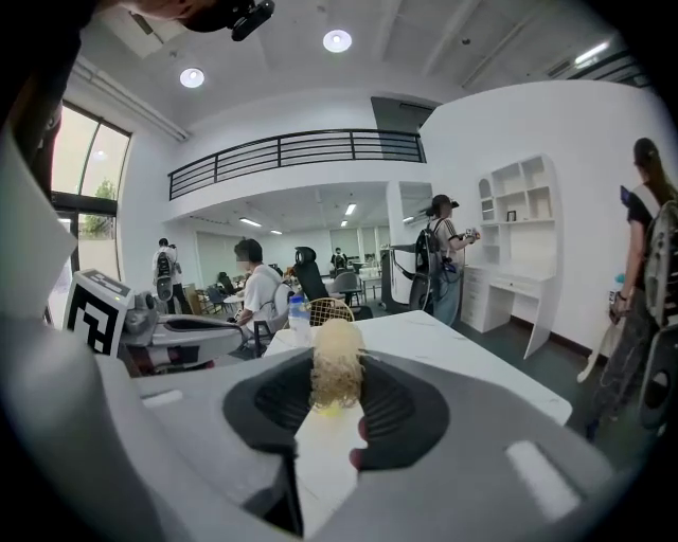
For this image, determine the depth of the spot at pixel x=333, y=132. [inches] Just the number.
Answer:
107.1
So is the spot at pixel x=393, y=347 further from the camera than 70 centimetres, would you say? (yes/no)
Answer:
no
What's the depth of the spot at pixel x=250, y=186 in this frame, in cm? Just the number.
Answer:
260.1
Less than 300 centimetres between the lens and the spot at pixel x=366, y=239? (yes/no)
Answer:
no
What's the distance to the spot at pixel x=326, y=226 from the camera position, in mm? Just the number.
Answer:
5770
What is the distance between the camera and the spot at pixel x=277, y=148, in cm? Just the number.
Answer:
268.7
